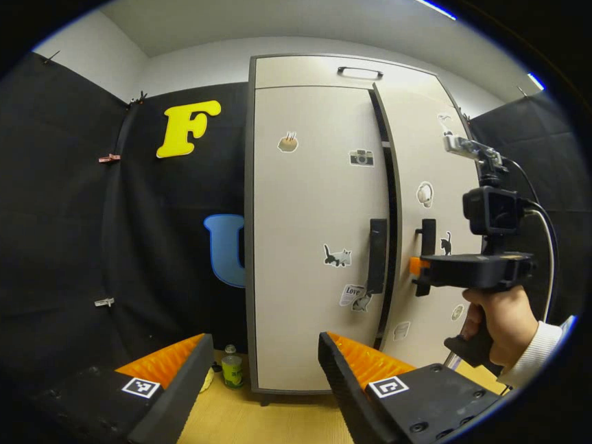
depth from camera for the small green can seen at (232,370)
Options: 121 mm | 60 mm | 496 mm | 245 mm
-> 496 mm
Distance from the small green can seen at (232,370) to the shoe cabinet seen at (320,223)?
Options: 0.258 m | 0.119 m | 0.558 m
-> 0.558 m
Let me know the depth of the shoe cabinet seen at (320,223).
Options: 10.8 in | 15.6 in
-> 15.6 in
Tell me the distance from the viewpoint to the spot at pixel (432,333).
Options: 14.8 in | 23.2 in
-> 14.8 in
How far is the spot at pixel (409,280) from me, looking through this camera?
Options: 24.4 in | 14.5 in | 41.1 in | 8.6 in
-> 14.5 in
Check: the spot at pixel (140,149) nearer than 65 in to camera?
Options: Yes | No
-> Yes
